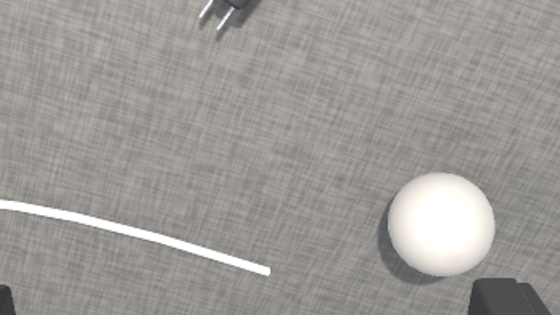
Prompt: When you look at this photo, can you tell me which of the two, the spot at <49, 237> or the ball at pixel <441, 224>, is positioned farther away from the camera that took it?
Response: Of the two, the spot at <49, 237> and the ball at pixel <441, 224>, the farther is the spot at <49, 237>.

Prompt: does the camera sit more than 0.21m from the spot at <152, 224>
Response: Yes

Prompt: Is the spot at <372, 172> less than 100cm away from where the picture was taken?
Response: Yes

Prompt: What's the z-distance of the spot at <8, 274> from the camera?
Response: The camera sees the spot at <8, 274> at a depth of 48.8cm.

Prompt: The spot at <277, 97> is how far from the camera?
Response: In this image, the depth of the spot at <277, 97> is roughly 43.2cm.

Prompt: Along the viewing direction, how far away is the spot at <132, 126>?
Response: From the lens, the spot at <132, 126> is about 43.7cm away.

